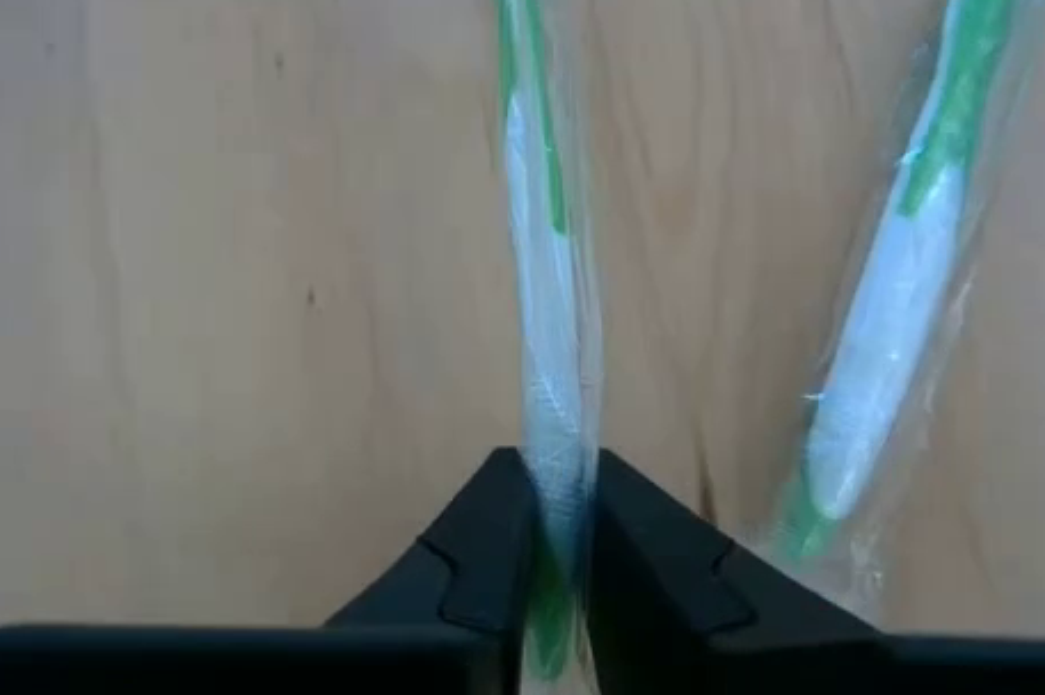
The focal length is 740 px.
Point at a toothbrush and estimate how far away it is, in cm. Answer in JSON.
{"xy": [915, 243], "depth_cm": 12.9}
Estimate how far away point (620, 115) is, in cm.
13.6
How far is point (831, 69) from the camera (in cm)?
13.4
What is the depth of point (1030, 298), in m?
0.127
